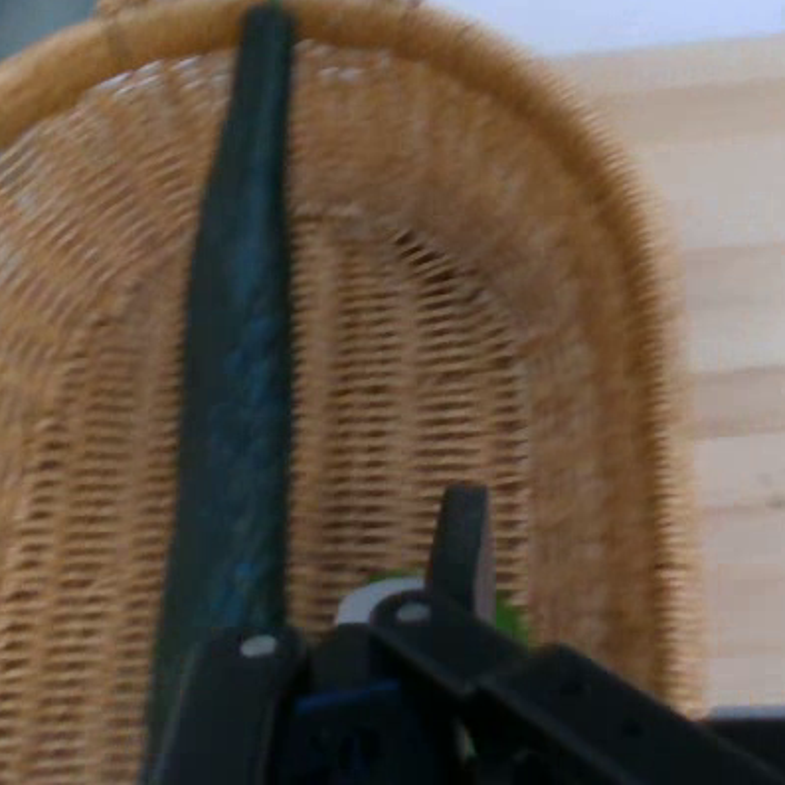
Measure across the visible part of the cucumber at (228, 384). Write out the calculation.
Physical size ≈ 3.2 cm
Edges: (183, 381), (293, 390)
Size in the image = √((293 − 183)² + (390 − 381)²) = 110 px
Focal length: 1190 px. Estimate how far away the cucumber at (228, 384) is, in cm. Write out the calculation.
Distance from the camera = focal length × physical size ÷ size in the image = 1190 × 3.2 ÷ 110 = 34.6 cm
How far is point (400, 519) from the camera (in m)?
0.39
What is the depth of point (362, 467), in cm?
39.4
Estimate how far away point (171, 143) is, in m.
0.42
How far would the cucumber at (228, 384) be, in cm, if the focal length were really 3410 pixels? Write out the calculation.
Distance from the camera = focal length × physical size ÷ size in the image = 3410 × 3.2 ÷ 110 = 99.2 cm
